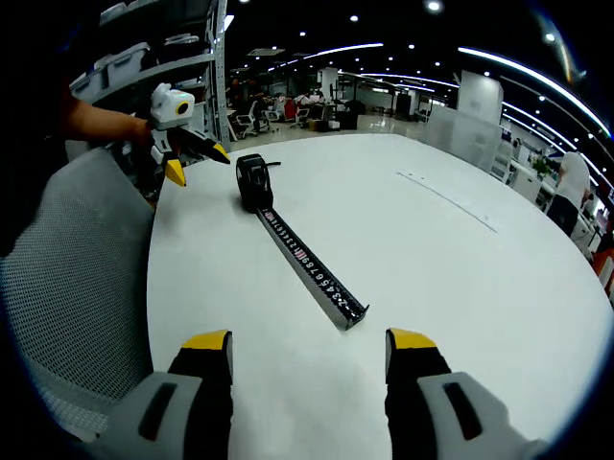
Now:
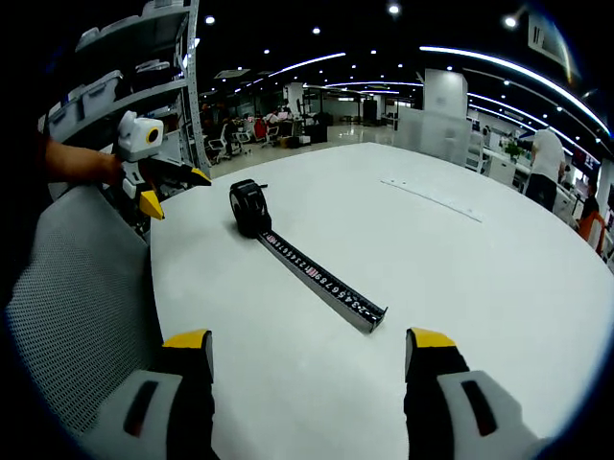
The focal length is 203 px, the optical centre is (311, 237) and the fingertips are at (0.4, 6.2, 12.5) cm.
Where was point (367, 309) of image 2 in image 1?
[348, 304]
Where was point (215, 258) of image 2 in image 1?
[214, 229]
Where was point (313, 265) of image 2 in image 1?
[303, 248]
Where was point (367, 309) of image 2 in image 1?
[348, 303]
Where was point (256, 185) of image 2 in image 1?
[262, 160]
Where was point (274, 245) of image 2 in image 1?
[271, 223]
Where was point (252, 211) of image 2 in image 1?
[254, 185]
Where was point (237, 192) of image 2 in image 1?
[242, 165]
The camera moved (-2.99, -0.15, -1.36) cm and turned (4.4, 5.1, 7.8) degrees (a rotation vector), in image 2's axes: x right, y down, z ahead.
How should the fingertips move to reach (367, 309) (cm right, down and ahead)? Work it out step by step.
Match in image 1: (348, 304)
Lens distortion: too large to triangulate
Estimated depth ≈ 19.4 cm
Right of the camera ≈ 5.8 cm
Down from the camera ≈ 7.5 cm
From the fingertips = (right, down, depth) - fingertips = (5.8, 7.5, 19.4) - (0.4, 6.2, 12.5) = (5.4, 1.3, 6.9) cm
Is that point where the fingertips would close? no
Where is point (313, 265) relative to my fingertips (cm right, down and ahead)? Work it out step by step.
Match in image 1: (303, 248)
Lens distortion: small
With the camera's turn undone = (303, 248) rotated by (-4.4, -5.1, -7.8) degrees = (287, 266)
Parallax in x = 287 - 313 = -26 px
Pixels from centre = 287 - 311 = -24 px
Depth = (focal length × move right - pixels from centre × move ahead) / parallax = (203 × (-2.99) - (-24) × (-1.36)) / (-26) = (-606.97 - 32.64) / (-26) = -639.61 / (-26) = 24.6 cm
Right of the camera = (x - centre x) × depth / focal length = (313 - 311) × 24.6 / 203 = 0.2 cm
Down from the camera = (y - centre y) × depth / focal length = (265 - 237) × 24.6 / 203 = 3.4 cm
From the fingertips = (right, down, depth) - fingertips = (0.2, 3.4, 24.6) - (0.4, 6.2, 12.5) = (-0.2, -2.8, 12.1) cm
Is that point where the fingertips would close? no
